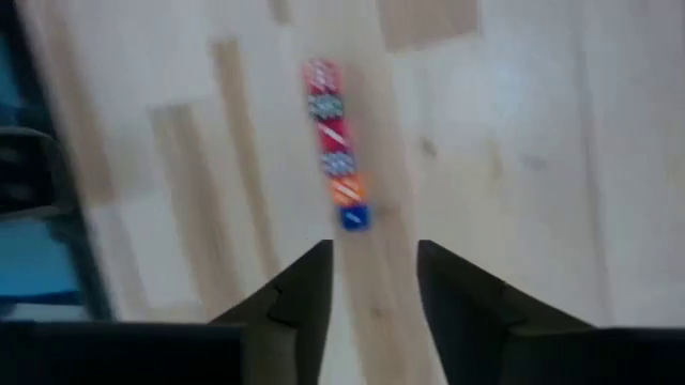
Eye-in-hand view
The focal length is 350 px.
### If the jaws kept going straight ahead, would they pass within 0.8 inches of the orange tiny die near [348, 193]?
yes

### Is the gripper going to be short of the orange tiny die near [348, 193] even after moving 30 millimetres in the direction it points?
yes

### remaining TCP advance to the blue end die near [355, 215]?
Roughly 6.2 centimetres.

